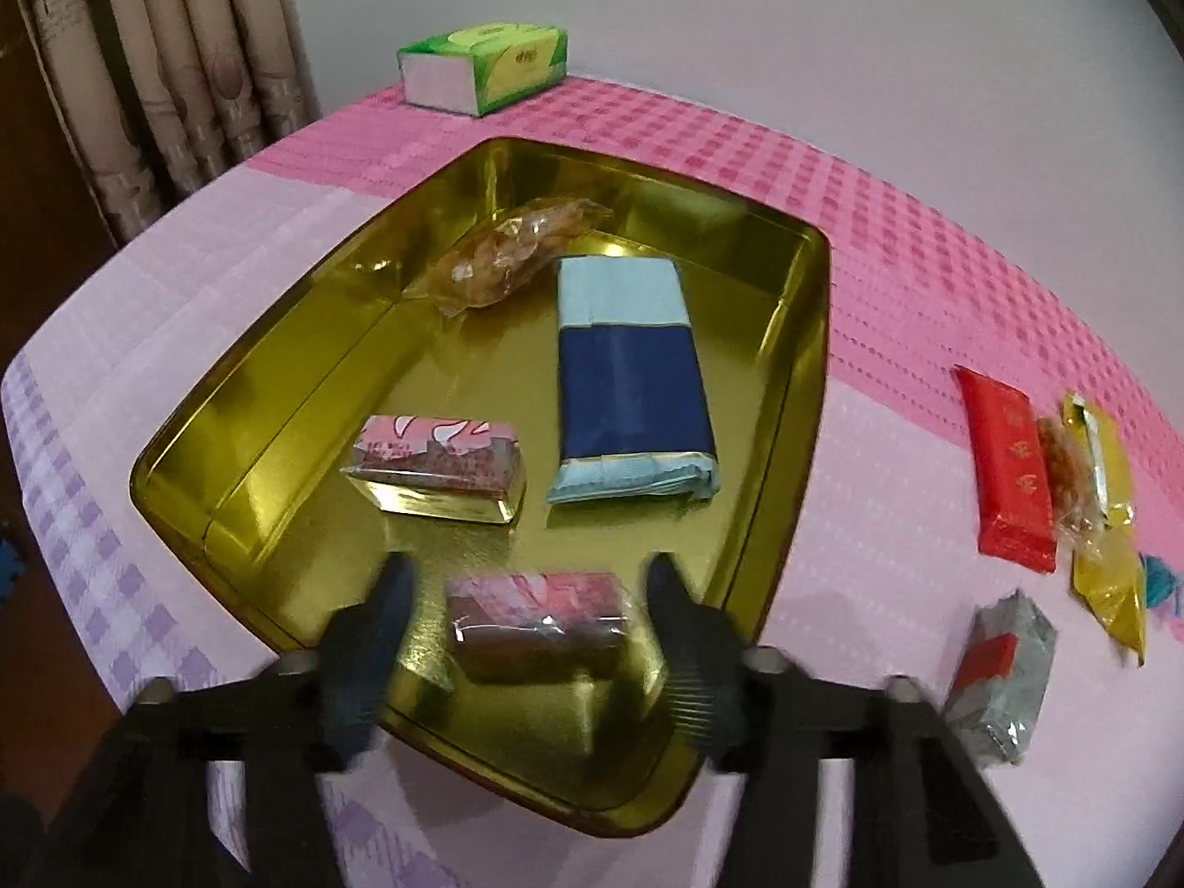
> If an outpainting tool extended the scene outward past the blue bar, away from the pink-wrapped snack, which border would grow, left or right? Format: JSON
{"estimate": "right"}
> Taking horizontal pixel position as a number rising toward the right, does the blue bar score lower than the pink-wrapped snack? Format: JSON
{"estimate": "no"}
